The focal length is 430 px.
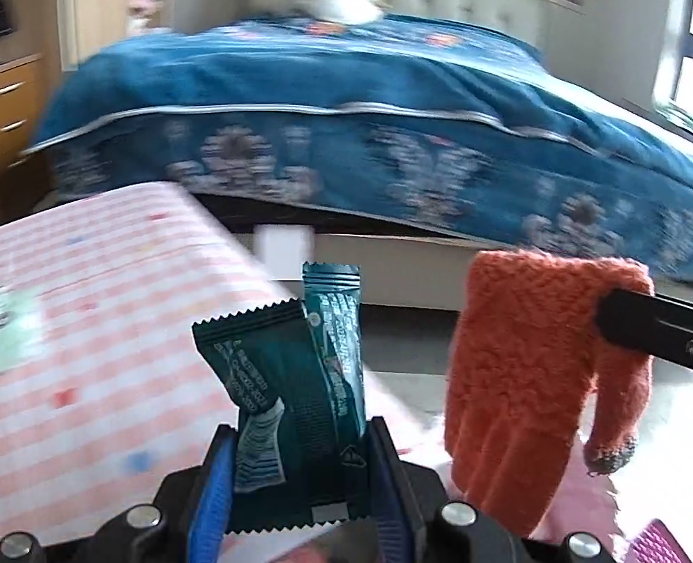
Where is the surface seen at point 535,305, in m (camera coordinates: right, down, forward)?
(0.066, 0.007, 0.138)

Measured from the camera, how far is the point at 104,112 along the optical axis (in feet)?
1.613

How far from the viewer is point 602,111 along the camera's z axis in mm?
640

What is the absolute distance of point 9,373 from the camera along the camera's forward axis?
22.9 centimetres

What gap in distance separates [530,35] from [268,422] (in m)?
2.845

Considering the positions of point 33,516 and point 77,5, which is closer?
point 33,516

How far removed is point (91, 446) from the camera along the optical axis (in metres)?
0.200

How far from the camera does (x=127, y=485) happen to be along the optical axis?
0.609ft

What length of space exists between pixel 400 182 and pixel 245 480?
590 millimetres

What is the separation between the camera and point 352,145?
606 millimetres

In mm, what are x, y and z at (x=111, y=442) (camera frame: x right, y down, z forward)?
(-133, 90, 205)

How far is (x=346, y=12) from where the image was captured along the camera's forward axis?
5.850ft

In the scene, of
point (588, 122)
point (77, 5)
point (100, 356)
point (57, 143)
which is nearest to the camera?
point (100, 356)

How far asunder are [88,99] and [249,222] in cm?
32.7

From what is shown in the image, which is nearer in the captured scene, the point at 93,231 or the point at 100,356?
the point at 100,356

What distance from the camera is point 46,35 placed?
108.3cm

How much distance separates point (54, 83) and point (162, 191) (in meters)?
1.264

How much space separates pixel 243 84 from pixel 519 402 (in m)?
0.535

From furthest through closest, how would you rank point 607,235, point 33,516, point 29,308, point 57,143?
point 607,235
point 57,143
point 29,308
point 33,516

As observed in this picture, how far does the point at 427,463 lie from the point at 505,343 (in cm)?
12.6

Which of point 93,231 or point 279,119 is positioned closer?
point 93,231

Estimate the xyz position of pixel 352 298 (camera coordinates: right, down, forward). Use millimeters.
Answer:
(2, 5, 115)

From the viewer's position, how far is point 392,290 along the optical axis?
0.800 m
